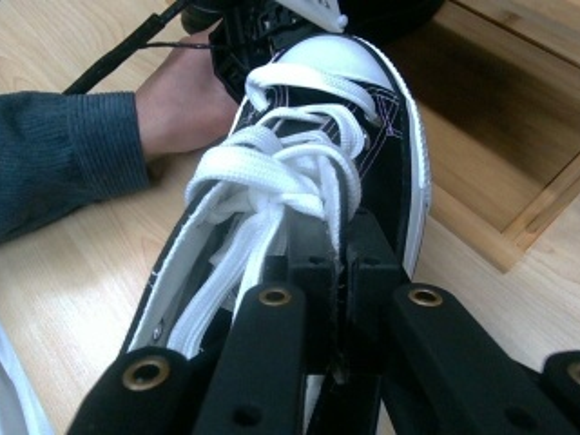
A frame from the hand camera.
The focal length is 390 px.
From the camera's point of view, which is nearer: the spot at (2, 280) or the spot at (256, 330)? Use a full sentence.
Checking the spot at (2, 280) against the spot at (256, 330), the one with less depth is the spot at (256, 330).

From the camera's point of view, which is nearer: the spot at (260, 227) or the spot at (200, 140)? Use a full sentence.
Checking the spot at (260, 227) against the spot at (200, 140), the one with less depth is the spot at (260, 227).

From the camera's point of view, which is nearer: the spot at (495, 392) or the spot at (260, 46)? Use a full sentence.
Checking the spot at (495, 392) against the spot at (260, 46), the one with less depth is the spot at (495, 392).

Let me know the depth of the spot at (470, 415). Use a full sentence.
Relative to the camera, the spot at (470, 415) sits at a depth of 4.8 cm.

Quick check: how far is the spot at (260, 46) from the spot at (200, 140)? Use a full sentence.
The spot at (200, 140) lies at a distance from the spot at (260, 46) of about 8.4 cm.

Measure the straight-line distance from the spot at (256, 330) to the spot at (470, 415). Use a full sentence.
A straight line from the spot at (256, 330) to the spot at (470, 415) would be 3.3 cm long.

